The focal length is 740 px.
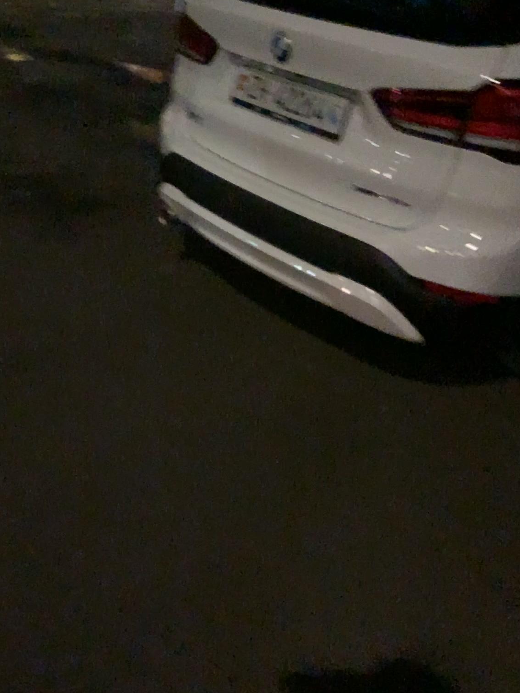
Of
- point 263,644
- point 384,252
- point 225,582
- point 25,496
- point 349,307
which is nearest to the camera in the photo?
point 263,644

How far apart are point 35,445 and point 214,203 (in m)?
1.14

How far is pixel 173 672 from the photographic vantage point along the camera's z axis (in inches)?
58.5

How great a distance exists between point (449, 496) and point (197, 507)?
72 centimetres

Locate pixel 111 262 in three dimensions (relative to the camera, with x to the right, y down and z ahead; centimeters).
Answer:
(-63, -36, 314)

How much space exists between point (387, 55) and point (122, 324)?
1291mm

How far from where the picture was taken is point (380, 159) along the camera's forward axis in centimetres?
217

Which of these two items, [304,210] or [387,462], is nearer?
[387,462]

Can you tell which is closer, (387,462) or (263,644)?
(263,644)

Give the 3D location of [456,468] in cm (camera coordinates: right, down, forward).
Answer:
(58, 37, 222)

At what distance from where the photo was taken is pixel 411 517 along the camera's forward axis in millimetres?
2000

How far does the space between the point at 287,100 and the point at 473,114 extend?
0.66 meters

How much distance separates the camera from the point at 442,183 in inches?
81.3

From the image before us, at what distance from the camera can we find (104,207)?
3.69 meters

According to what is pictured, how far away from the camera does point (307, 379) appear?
2541mm

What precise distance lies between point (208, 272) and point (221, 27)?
40.2 inches

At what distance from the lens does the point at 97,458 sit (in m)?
2.02

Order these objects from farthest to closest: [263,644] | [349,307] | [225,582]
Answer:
[349,307], [225,582], [263,644]

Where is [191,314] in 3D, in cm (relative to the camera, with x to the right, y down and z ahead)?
(-27, -12, 283)

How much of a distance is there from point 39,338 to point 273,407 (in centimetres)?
84

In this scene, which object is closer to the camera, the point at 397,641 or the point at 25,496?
the point at 397,641

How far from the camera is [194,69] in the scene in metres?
2.78

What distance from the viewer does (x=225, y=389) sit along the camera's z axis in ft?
7.91
